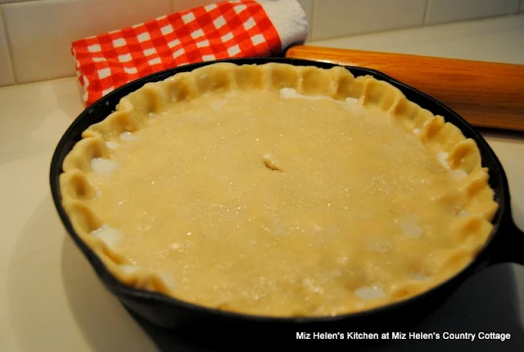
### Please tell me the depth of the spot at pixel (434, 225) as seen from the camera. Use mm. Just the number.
489

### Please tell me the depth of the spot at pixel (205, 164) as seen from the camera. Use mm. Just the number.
526

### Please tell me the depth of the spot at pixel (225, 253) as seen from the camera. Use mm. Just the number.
462

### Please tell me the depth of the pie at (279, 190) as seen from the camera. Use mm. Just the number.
506

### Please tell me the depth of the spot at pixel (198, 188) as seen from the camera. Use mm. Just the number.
505

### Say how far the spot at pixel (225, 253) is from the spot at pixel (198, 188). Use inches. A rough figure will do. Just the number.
2

